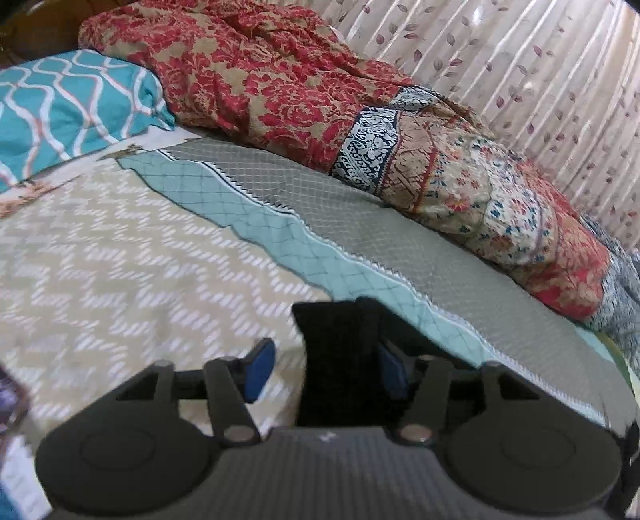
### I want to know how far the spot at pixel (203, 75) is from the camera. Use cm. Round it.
44 centimetres

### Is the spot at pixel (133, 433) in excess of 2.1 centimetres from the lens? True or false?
true

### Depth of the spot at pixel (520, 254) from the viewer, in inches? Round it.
18 inches

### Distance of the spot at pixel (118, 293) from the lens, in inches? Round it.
8 inches

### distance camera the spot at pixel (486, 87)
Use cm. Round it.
83 centimetres

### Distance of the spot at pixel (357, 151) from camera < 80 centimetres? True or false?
true

